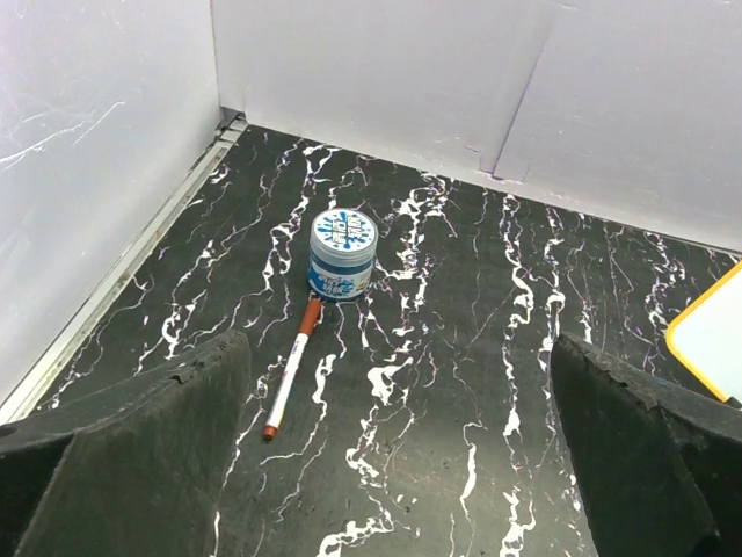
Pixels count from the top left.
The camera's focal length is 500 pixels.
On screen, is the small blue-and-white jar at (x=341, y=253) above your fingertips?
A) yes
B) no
A)
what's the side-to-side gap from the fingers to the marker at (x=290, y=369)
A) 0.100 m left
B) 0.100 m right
A)
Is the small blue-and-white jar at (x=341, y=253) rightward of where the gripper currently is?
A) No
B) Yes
A)
